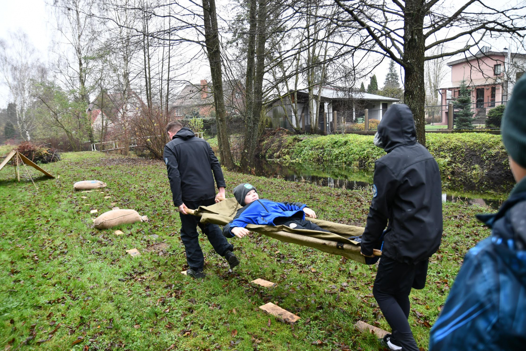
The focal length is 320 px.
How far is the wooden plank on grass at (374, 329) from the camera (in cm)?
340.8
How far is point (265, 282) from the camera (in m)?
4.555
